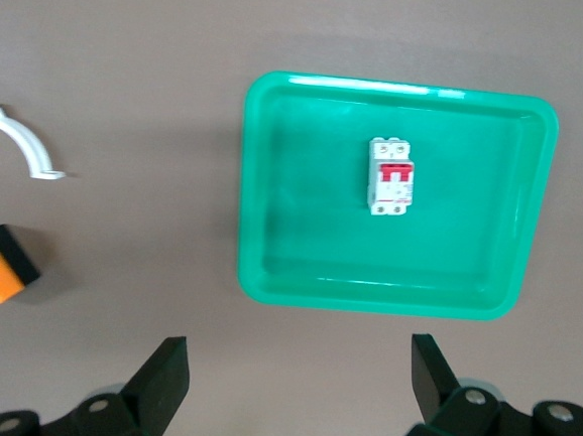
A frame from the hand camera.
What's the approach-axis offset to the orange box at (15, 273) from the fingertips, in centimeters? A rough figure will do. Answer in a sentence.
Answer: Along the gripper's pointing direction, the orange box at (15, 273) lies ahead of the fingertips by 28 cm.
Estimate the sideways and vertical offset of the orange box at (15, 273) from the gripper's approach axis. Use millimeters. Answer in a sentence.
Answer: The alignment correction needed for the orange box at (15, 273) in the gripper frame is 344 mm left and 57 mm down.
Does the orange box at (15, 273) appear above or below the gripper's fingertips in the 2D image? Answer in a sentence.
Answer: In the 2D image, the orange box at (15, 273) is above the gripper's fingertips.
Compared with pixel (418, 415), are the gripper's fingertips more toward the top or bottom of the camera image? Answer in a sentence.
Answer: The gripper's fingertips are nearer the top of the camera image than pixel (418, 415).
